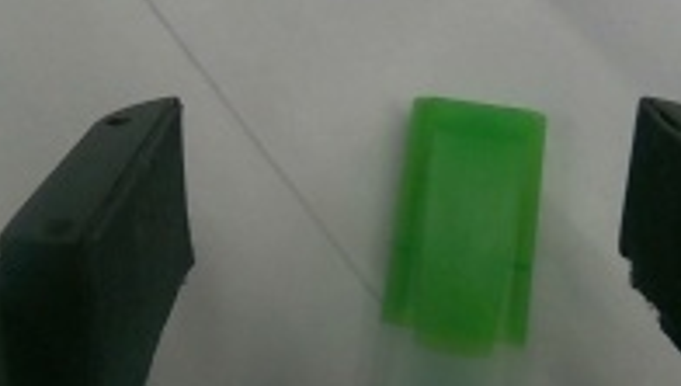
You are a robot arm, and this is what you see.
**Question:** What's the distance from my viewpoint to point (x=338, y=172)? Round it.
**Answer:** about 0.14 m

**Question:** What's the distance from my viewpoint to the green highlighter @ (x=463, y=227)? Round it.
**Answer:** about 0.13 m

**Question:** What's the distance from my viewpoint to point (x=99, y=276)? Round it.
**Answer:** about 0.07 m

**Question:** What's the distance from my viewpoint to point (x=352, y=12)? Round it.
**Answer:** about 0.15 m

**Question:** What's the distance from my viewpoint to point (x=1, y=168)? Round it.
**Answer:** about 0.15 m

**Question:** What's the distance from my viewpoint to point (x=338, y=5)? Round it.
**Answer:** about 0.15 m

**Question:** Estimate how far the green highlighter @ (x=463, y=227) lies from point (x=481, y=113) in the physical scene. Round it.
**Answer:** about 0.02 m

**Question:** Now find how far point (x=338, y=172) is from point (x=1, y=168). Round it.
**Answer:** about 0.07 m

